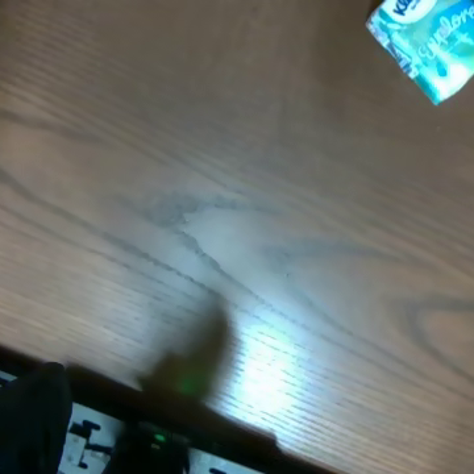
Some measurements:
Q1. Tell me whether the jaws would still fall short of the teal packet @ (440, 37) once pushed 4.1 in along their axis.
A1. yes

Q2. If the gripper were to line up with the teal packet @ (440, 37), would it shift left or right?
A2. right

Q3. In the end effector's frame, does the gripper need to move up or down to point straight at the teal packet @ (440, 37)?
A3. up

